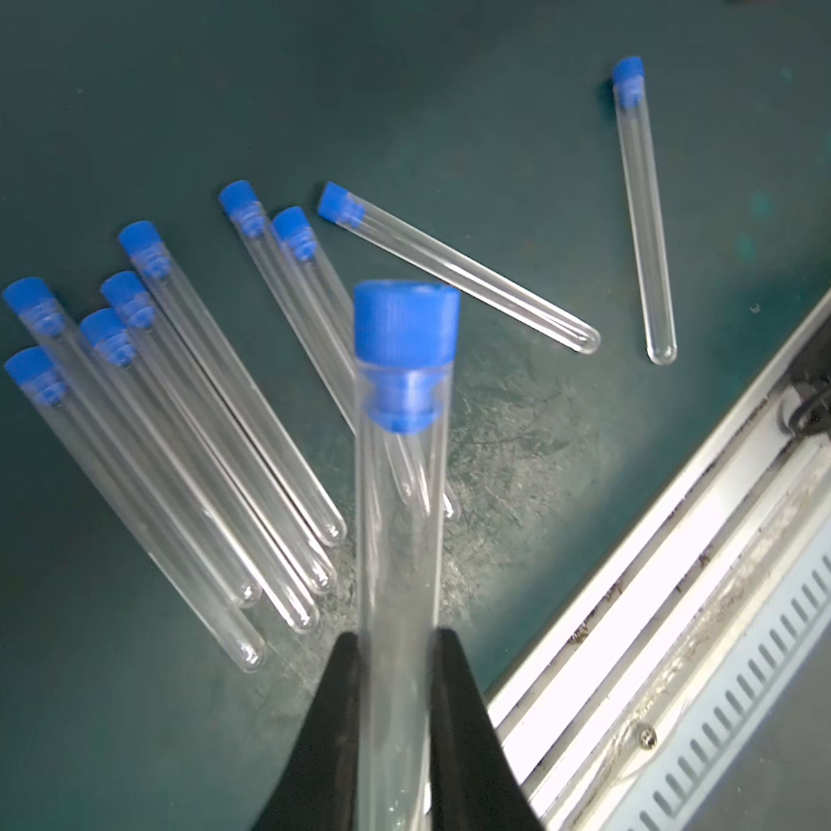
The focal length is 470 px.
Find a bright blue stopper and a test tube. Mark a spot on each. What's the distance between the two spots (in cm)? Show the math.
Bright blue stopper: at (29, 296), depth ≈ 19.0 cm
Test tube: at (343, 209), depth ≈ 21.7 cm
Gap in the image plane ≈ 13.3 cm
Depth gap = 21.7 - 19.0 = 2.7 cm
Total distance = √(gap in the image plane² + depth gap²) = √(13.3² + 2.7²) = 13.6 cm
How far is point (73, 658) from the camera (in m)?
0.19
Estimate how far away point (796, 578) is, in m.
0.27
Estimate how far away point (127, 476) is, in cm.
19.7
